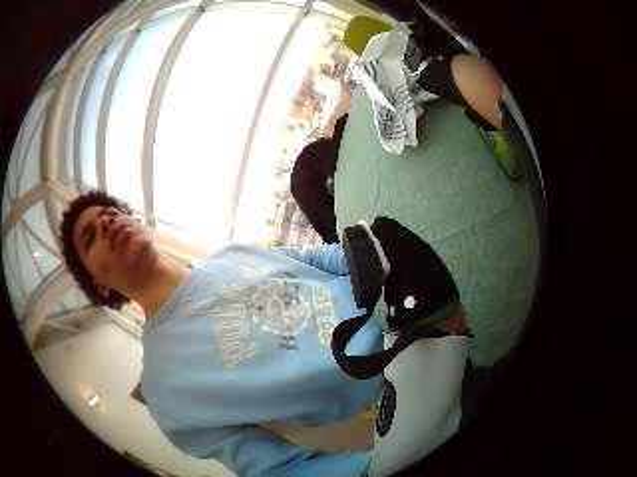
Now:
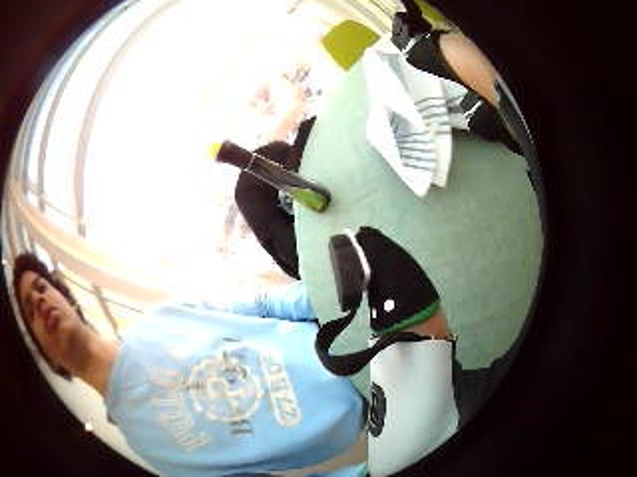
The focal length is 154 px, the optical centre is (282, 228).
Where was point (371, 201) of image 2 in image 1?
[377, 169]
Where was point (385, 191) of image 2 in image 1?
[384, 160]
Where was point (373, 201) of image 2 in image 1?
[378, 169]
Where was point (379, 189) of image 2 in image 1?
[381, 160]
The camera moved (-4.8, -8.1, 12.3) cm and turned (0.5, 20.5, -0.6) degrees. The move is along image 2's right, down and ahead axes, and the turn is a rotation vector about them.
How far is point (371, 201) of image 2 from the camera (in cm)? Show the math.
Match in image 1: (377, 169)
Lens distortion: too large to triangulate
Estimated depth ≈ 22.1 cm
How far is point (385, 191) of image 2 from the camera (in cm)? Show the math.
Match in image 1: (384, 160)
Lens distortion: too large to triangulate
Estimated depth ≈ 20.2 cm
